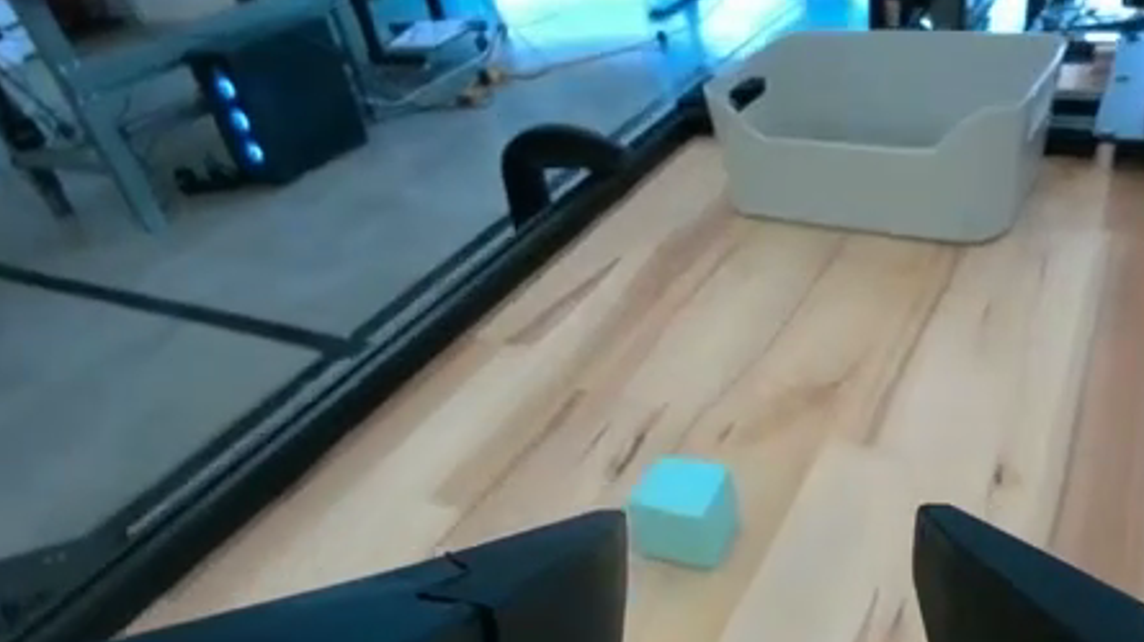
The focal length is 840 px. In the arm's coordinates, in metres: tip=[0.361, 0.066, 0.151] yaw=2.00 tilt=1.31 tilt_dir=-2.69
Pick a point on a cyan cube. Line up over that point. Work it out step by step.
Cyan cube: at (684, 509)
Where the gripper would land: below the image
Offset right in the image ≈ -0.027 m
Offset up in the image ≈ 0.150 m
Image right, in the arm's axes = (cos(yaw), sin(yaw)) = (cos(2.00), sin(2.00)) = (-0.416, 0.909)
Image up, in the arm's axes = (-sin(yaw), cos(yaw)) = (-0.909, -0.416)
Move = offset right * image right + offset up * image up = -0.027 * (-0.416, 0.909) + 0.150 * (-0.909, -0.416) = (-0.125, -0.087) m
Target = tip + move = (0.361, 0.066) + (-0.125, -0.087) = (0.236, -0.021) m
Length of the move = sqrt((-0.125)^2 + (-0.087)^2) = 0.152 m
Already lined up (within 0.02 m)? 0.152 >= 0.02, so no
